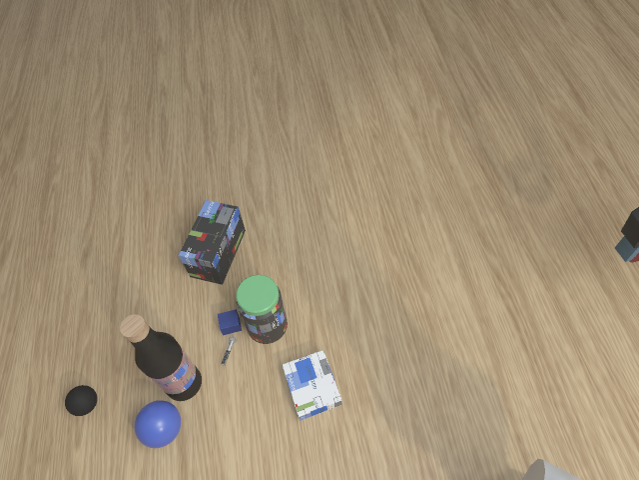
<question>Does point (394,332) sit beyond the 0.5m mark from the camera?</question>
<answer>yep</answer>
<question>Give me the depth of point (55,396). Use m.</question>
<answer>0.796m</answer>
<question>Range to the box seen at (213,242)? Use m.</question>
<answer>0.850m</answer>
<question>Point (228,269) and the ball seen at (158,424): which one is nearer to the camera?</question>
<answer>the ball seen at (158,424)</answer>
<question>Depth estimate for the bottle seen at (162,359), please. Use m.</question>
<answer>0.659m</answer>
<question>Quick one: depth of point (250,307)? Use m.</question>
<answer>0.729m</answer>
